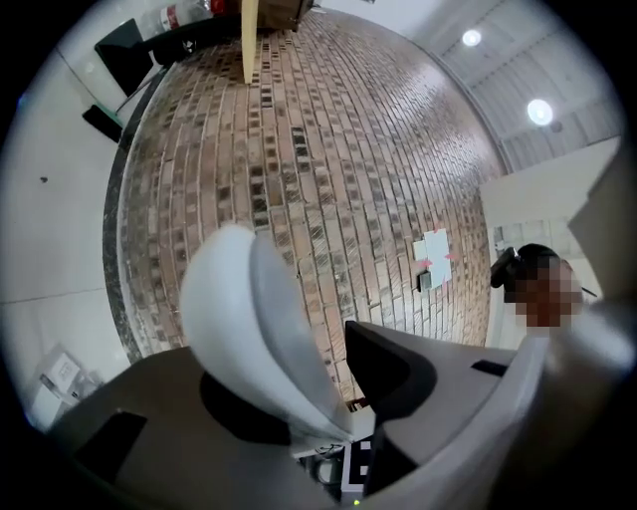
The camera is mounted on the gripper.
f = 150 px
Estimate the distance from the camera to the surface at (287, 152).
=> Approx. 501 millimetres
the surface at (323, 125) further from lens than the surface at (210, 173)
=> Yes
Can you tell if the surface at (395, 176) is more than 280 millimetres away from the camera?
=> Yes
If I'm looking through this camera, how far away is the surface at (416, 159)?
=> Approx. 679 millimetres
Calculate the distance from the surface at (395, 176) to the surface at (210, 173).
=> Approx. 775 millimetres
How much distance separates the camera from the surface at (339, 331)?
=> Approx. 521 millimetres
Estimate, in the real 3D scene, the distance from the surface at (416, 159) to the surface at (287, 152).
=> Approx. 704 millimetres
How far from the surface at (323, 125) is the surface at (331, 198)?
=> Approx. 366 millimetres
